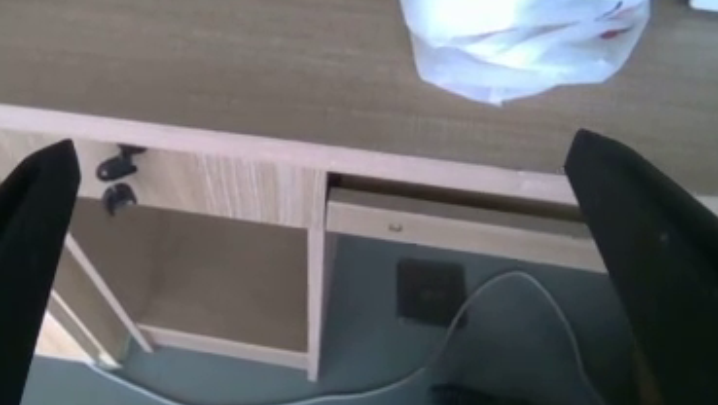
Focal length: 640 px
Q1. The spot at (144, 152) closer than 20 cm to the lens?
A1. Nope.

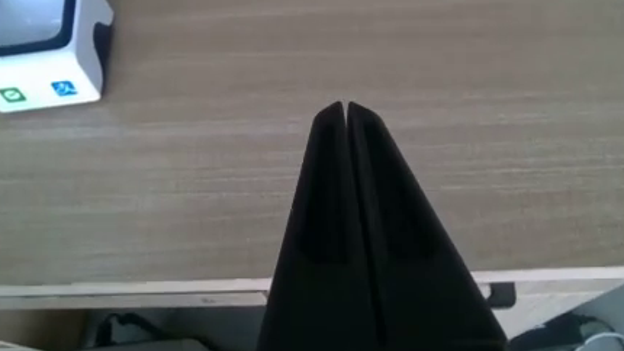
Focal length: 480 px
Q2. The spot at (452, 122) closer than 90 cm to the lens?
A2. Yep.

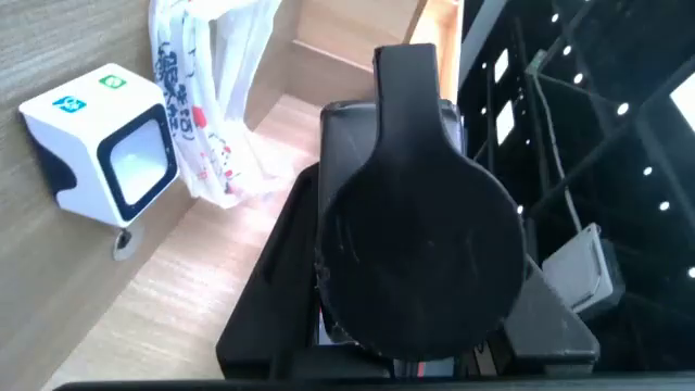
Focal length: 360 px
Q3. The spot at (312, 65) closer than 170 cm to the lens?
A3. Yep.

